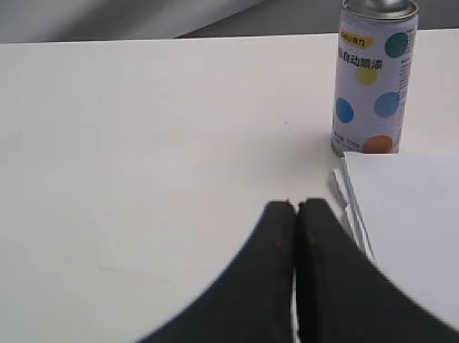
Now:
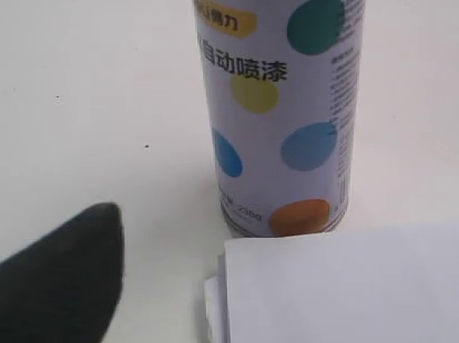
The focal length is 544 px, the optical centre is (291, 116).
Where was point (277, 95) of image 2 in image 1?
[377, 76]
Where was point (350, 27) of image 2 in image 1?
[409, 48]
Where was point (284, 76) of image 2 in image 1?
[381, 67]
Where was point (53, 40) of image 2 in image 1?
[215, 73]
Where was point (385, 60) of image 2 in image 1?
[414, 88]
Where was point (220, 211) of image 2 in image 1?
[331, 149]
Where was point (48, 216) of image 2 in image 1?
[243, 149]
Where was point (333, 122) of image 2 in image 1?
[398, 93]
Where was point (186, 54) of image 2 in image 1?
[296, 82]
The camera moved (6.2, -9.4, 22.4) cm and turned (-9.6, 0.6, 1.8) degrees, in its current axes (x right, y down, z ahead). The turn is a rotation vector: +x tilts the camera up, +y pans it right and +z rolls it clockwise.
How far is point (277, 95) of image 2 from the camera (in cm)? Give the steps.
Same point in image 1: (377, 76)
Lens distortion: small
Without the rotation = (377, 76) rotated by (9.6, -0.6, -1.8) degrees = (371, -20)
Disparity in y = -20 - 95 = -115 px
Pixels from centre = -20 - 116 = -136 px
Depth = (focal length · move down - pixels from centre · move ahead) / disparity = (544 · (-9.4) - (-136) · 22.4) / (-115) = (-5113.6 - (-3046.4)) / (-115) = -2067.2 / (-115) = 18.0 cm
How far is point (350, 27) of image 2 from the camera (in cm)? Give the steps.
Same point in image 1: (409, 48)
Lens distortion: small
Without the rotation = (409, 48) rotated by (9.6, -0.6, -1.8) degrees = (404, -51)
Disparity in y = -51 - 27 = -78 px
Pixels from centre = -51 - 116 = -167 px
Depth = (focal length · move down - pixels from centre · move ahead) / disparity = (544 · (-9.4) - (-167) · 22.4) / (-78) = (-5113.6 - (-3740.8)) / (-78) = -1372.8 / (-78) = 17.6 cm
